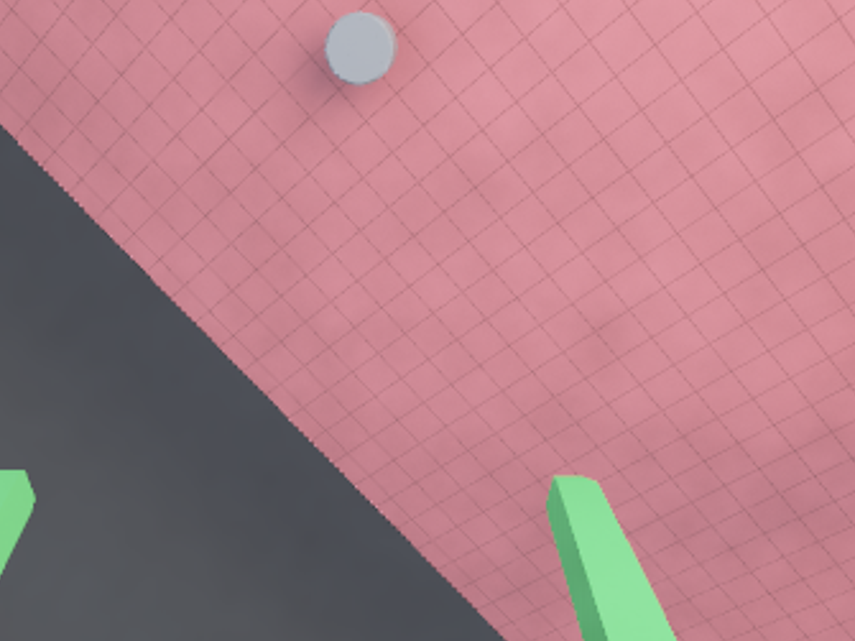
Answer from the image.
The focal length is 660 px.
What's the sideways correction so the jaws line up with the cylinder?
=> right: 1.3 cm
The gripper must shift which way to line up with the spot at (x=764, y=128), left or right?
(a) left
(b) right
=> b
Looking down the gripper's axis, how far ahead of the tips is the cylinder?
(a) 42.5 cm
(b) 26.6 cm
=> b
